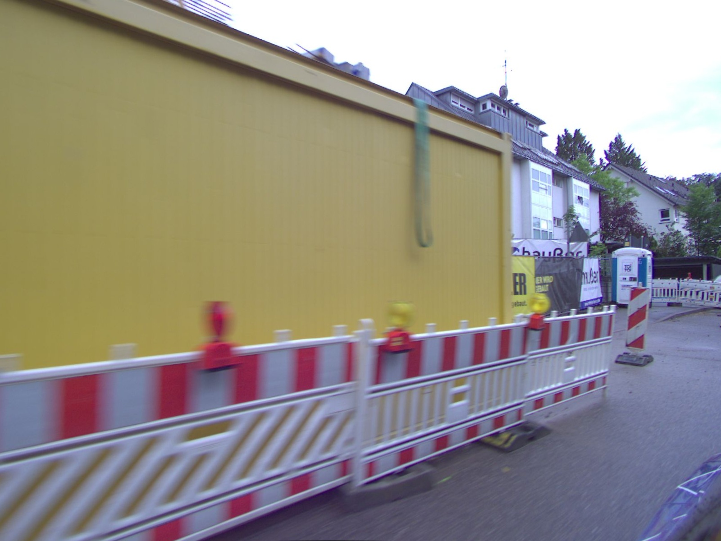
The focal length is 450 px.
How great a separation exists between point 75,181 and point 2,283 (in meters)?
0.54

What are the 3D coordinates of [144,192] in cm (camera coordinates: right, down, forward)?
(-113, -39, 227)

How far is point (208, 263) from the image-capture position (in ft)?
8.18

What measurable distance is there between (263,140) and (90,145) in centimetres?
99

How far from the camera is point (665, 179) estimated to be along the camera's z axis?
176ft

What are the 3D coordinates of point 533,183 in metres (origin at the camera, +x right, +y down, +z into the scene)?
(10.41, -5.10, 27.74)

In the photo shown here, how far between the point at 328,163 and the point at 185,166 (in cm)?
103

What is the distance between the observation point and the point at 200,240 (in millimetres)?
2474

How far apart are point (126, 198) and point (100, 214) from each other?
0.50 feet

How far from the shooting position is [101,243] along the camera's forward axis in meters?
2.11

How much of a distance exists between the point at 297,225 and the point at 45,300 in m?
1.47

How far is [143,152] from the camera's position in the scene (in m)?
2.25

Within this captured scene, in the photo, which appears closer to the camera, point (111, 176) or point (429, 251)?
point (111, 176)

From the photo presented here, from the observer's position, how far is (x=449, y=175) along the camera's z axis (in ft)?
13.3

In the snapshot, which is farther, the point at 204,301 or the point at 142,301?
the point at 204,301

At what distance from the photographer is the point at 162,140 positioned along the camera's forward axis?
2.33m

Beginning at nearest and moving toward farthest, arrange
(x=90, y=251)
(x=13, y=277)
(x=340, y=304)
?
1. (x=13, y=277)
2. (x=90, y=251)
3. (x=340, y=304)

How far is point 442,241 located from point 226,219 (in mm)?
2058

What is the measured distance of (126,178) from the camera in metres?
2.20

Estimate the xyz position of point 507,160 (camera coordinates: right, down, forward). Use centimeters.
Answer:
(150, -108, 468)

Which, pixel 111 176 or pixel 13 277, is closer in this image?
pixel 13 277

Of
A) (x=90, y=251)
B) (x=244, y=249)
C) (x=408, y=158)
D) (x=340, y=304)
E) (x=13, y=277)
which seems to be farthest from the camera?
(x=408, y=158)

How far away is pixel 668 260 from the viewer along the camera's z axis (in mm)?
34989
